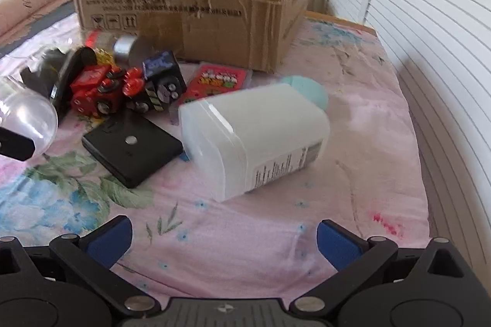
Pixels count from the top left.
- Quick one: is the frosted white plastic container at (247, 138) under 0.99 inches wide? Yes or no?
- No.
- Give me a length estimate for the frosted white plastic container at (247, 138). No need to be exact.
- 4 inches.
